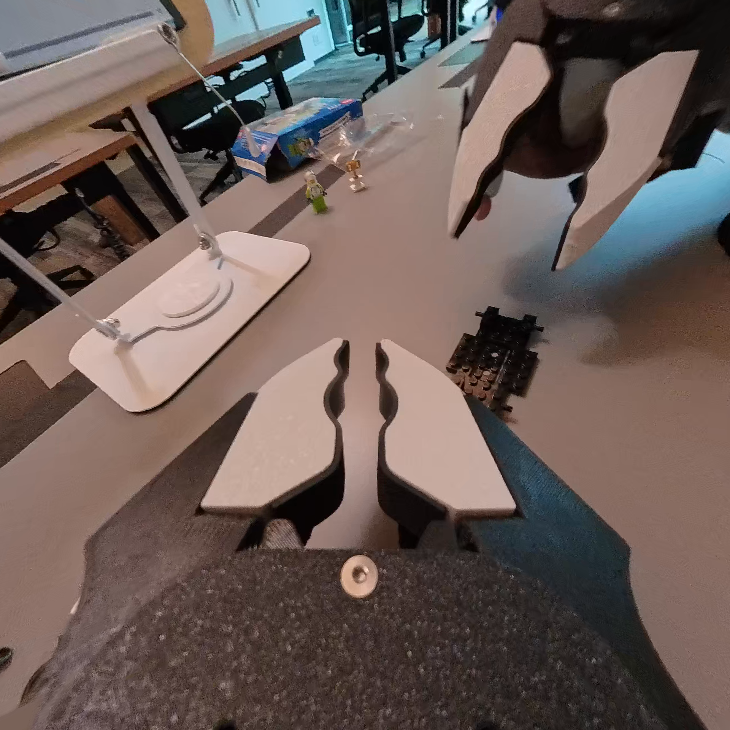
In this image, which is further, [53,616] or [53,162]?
[53,162]

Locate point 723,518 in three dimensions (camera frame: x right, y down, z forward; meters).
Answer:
(0.154, 0.066, 0.132)

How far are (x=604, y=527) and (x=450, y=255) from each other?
0.223 m

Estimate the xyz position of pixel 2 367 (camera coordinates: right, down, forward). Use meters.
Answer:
(-0.380, 0.003, 0.320)

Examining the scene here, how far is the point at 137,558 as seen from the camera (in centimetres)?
5.4

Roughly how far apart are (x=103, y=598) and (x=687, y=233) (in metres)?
0.366

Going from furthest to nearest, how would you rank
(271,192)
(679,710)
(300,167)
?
(300,167) → (271,192) → (679,710)

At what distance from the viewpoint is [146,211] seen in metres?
2.489

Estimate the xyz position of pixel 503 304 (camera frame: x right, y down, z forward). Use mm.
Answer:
(103, -45, 229)

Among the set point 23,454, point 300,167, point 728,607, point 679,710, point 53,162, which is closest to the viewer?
point 679,710

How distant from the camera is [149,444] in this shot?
22.1 centimetres

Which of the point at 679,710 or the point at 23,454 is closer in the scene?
the point at 679,710

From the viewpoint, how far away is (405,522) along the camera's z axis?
2.88 inches

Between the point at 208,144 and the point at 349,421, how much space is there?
2548mm

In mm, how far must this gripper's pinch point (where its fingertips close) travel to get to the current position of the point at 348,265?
180

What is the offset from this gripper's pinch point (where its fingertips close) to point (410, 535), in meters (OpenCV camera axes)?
(0.024, 0.094, 0.009)

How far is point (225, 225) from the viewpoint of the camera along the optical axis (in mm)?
415

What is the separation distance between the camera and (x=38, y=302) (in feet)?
5.376

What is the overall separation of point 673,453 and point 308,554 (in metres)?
0.189

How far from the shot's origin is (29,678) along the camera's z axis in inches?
5.91

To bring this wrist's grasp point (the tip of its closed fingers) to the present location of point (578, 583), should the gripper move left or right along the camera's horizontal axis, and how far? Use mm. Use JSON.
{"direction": "right", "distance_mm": 38}

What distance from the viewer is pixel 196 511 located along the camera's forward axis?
0.202 feet

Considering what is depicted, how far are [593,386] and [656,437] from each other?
0.036 m

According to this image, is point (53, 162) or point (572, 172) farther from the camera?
point (53, 162)

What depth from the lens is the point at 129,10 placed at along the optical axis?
207 mm

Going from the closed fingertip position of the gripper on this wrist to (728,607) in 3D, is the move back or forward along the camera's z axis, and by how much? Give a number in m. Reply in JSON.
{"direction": "back", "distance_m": 0.027}

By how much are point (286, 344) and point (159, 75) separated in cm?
21.4
